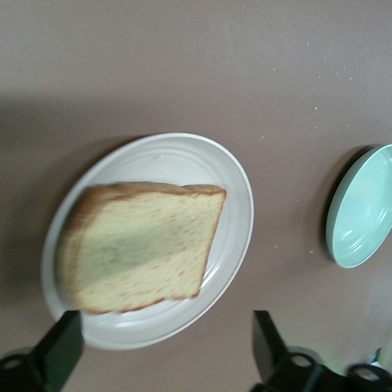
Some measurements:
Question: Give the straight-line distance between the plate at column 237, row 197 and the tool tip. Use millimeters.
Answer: About 180mm

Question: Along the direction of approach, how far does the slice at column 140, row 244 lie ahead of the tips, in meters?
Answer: About 0.099m

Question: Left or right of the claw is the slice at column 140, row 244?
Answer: Left

